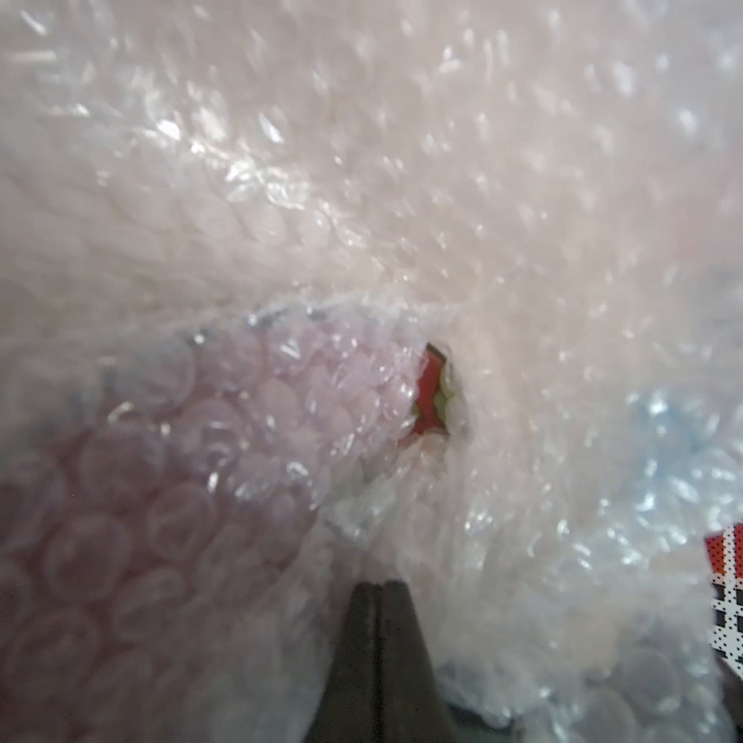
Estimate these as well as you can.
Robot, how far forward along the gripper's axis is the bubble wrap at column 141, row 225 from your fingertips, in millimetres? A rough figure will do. 13 mm
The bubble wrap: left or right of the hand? Left
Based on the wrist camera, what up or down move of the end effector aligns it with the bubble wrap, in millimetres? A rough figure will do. Up: 76 mm
